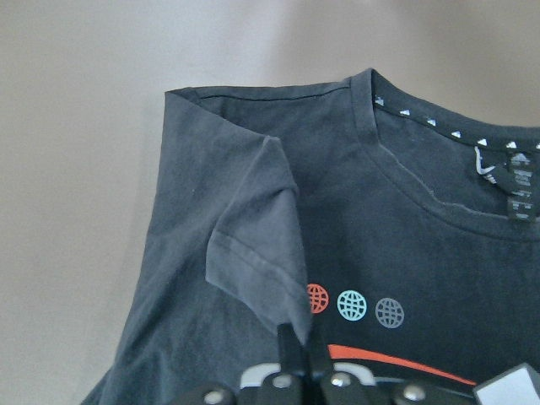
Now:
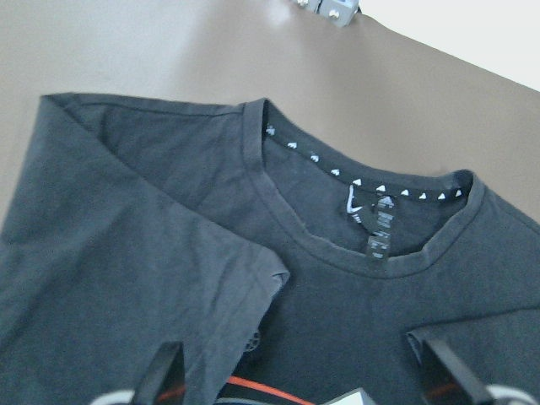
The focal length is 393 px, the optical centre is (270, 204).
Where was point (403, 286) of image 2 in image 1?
out of view
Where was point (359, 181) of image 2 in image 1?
[484, 141]
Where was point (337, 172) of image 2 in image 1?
[458, 135]
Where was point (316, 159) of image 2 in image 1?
[433, 124]
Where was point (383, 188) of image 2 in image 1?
[513, 145]
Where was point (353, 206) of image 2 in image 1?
[483, 167]
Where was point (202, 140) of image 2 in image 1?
[312, 120]
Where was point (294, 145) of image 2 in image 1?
[407, 113]
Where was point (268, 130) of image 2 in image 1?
[377, 101]
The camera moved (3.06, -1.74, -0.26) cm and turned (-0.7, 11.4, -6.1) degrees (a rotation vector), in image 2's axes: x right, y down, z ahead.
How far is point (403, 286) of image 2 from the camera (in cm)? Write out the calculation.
Same point in image 1: out of view, so can't triangulate
Depth by eye ≈ 28.6 cm
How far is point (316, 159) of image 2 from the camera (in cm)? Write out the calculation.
Same point in image 1: (433, 124)
Lens distortion: small
Without the rotation = (433, 124) rotated by (0.7, -11.4, 6.1) degrees = (355, 137)
Parallax in x = 355 − 316 = 39 px
Pixels from centre = 355 − 270 = 85 px
Depth = (focal length × move right − pixels from centre × move ahead) ÷ parallax = (393 × 3.06 − 85 × (-0.26)) ÷ 39 = (1202.58 − (-22.1)) ÷ 39 = 1224.68 ÷ 39 = 31.4 cm
